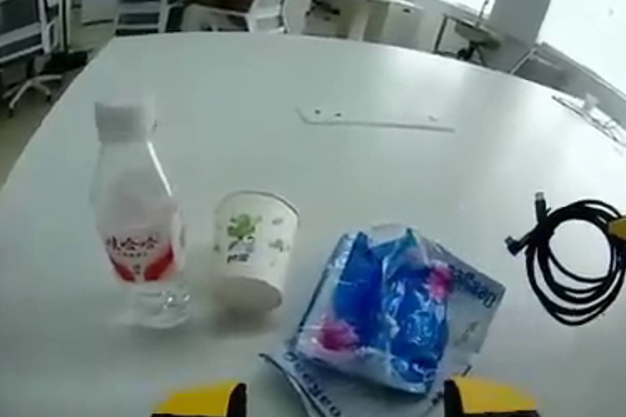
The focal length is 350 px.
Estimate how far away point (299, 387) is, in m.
0.205
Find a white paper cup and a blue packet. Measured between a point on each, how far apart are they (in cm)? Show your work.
White paper cup: pixel (256, 224), depth ≈ 25.5 cm
Blue packet: pixel (374, 324), depth ≈ 23.5 cm
Offset across the image ≈ 11.0 cm
Depth offset = 25.5 - 23.5 = 2.0 cm
Straight-line distance = sqrt(offset across the image^2 + depth offset^2) = sqrt(11.0^2 + 2.0^2) = 11.2 cm
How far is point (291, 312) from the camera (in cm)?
27.5
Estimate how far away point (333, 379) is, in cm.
23.0
